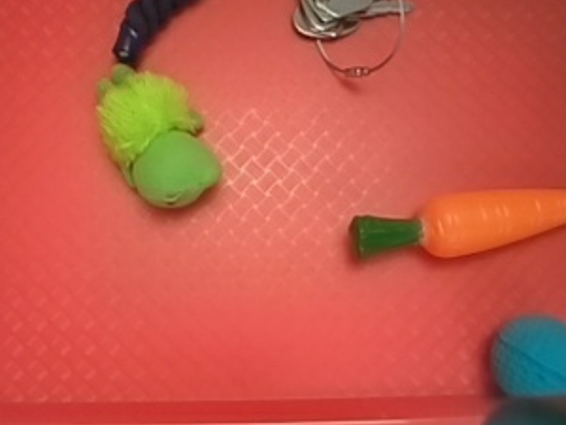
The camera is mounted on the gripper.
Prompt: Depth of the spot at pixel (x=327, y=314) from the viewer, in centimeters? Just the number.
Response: 29.3

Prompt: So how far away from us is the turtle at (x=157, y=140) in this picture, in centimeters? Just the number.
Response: 26.7

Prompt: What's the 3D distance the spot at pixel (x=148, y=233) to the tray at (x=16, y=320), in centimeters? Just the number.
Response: 7.4

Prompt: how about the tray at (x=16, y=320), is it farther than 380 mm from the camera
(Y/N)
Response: N

